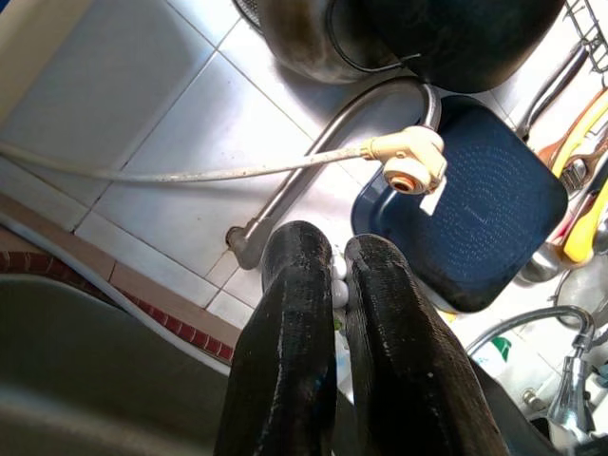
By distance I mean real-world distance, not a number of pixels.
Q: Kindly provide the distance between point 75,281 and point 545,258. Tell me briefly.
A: The Euclidean distance from point 75,281 to point 545,258 measures 721 millimeters.
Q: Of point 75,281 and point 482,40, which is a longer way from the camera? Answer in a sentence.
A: From the camera's viewpoint, the farther of point 75,281 and point 482,40 is point 75,281.
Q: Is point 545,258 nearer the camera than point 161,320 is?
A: no
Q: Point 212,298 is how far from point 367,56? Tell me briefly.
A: The distance of point 367,56 from point 212,298 is about 369 millimeters.
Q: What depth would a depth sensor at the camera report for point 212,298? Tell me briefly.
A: Measured from the camera, point 212,298 is 539 millimeters away.
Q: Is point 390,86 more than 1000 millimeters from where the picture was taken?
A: no
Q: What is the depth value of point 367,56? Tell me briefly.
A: The distance from the camera to point 367,56 is 383 millimeters.
